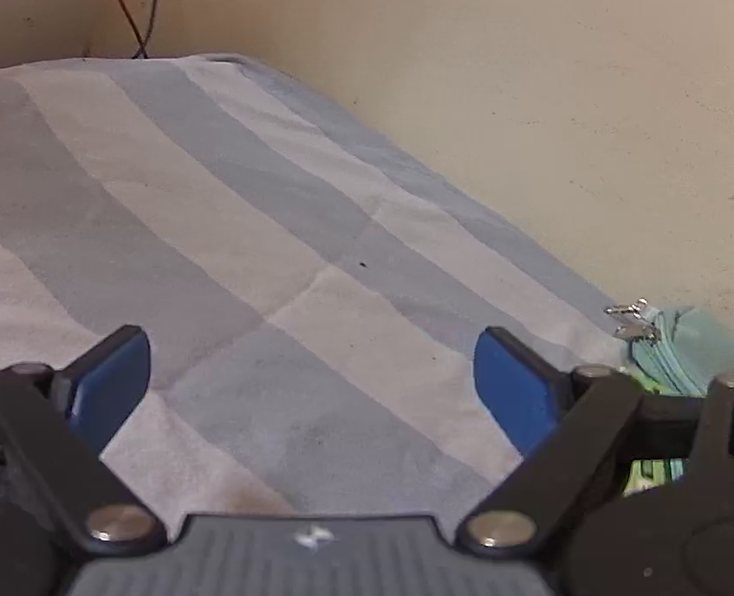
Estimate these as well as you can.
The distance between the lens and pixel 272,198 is 32.1 centimetres.
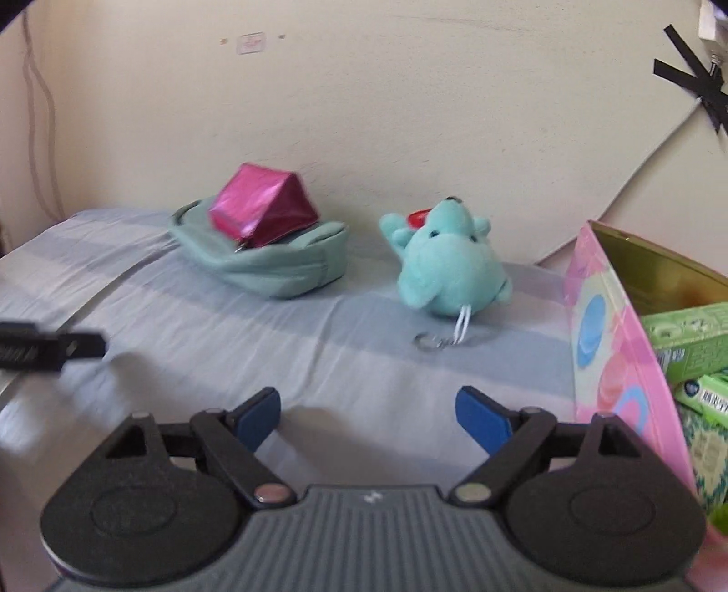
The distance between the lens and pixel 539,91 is 23.6 centimetres.
